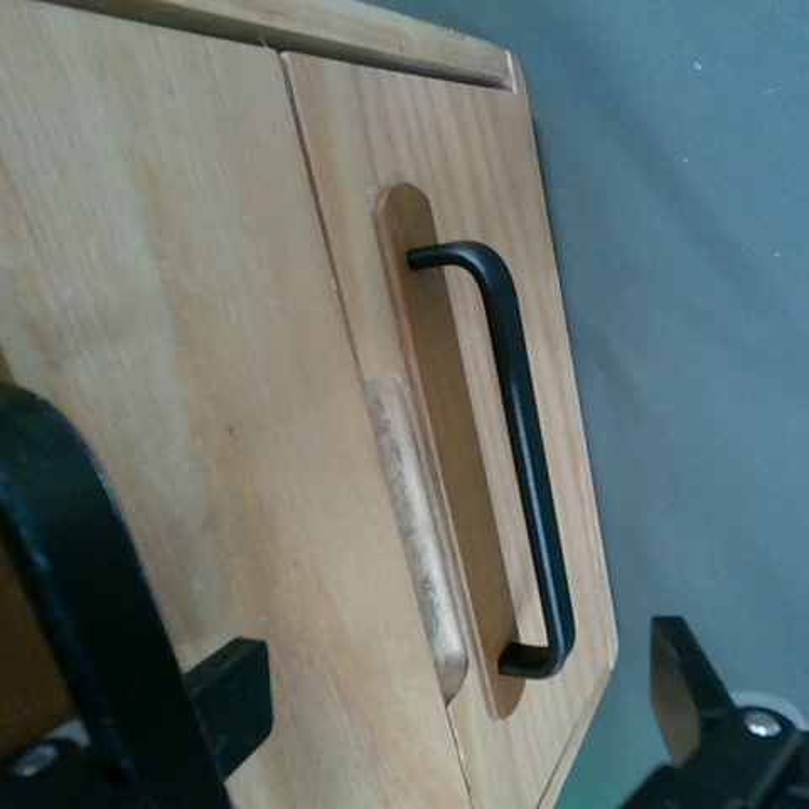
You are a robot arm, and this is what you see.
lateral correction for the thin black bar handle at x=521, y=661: right
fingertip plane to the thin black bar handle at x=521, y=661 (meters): 0.095
